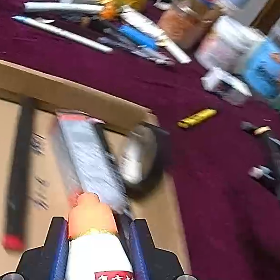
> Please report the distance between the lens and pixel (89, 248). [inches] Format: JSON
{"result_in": 4.1}
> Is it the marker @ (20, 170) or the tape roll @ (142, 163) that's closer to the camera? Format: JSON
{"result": "marker"}
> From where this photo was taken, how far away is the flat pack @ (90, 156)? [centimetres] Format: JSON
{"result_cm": 21.7}
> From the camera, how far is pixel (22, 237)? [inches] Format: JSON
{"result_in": 6.4}
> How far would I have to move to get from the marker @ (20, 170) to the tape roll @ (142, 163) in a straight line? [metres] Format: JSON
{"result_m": 0.097}
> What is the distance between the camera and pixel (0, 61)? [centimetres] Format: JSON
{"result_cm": 21.8}
